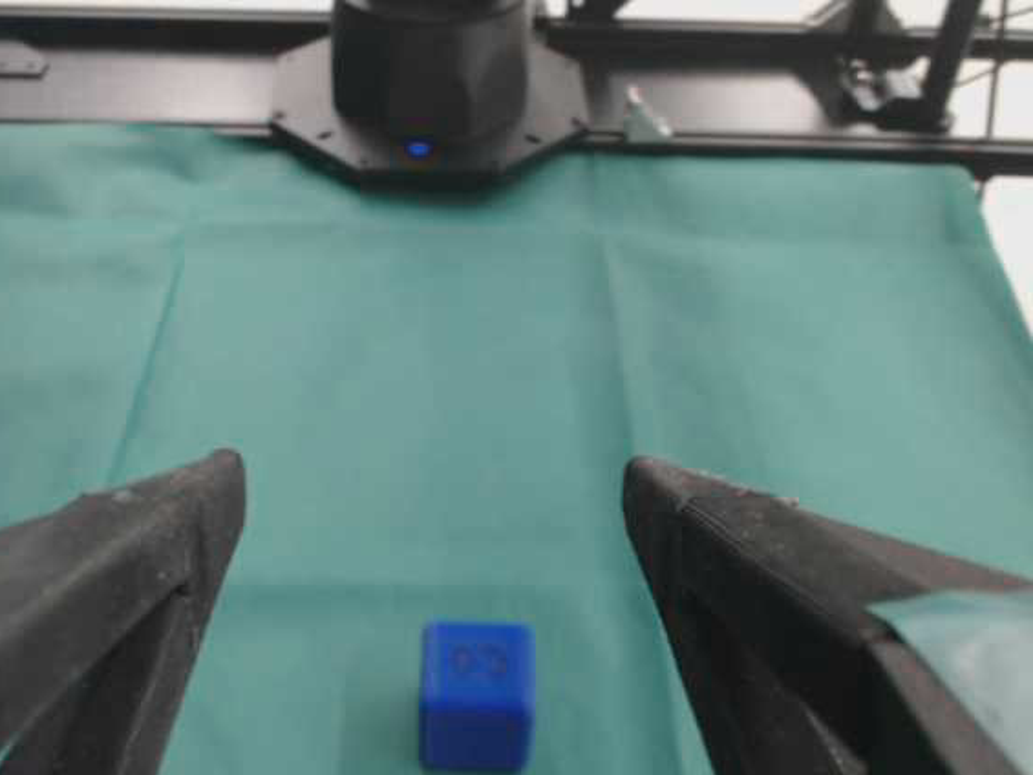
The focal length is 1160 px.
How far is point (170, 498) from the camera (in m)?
0.136
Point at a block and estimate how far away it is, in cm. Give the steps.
Position in the image: (478, 695)
Opposite edges: (477, 622), (477, 772)
Apparent size = 772 - 622 = 150 px
Real size ≈ 5.4 cm
Distance = focal length * real size / apparent size = 1160 * 5.4 / 150 = 41.8 cm
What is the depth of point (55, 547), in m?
0.115
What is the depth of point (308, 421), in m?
0.553
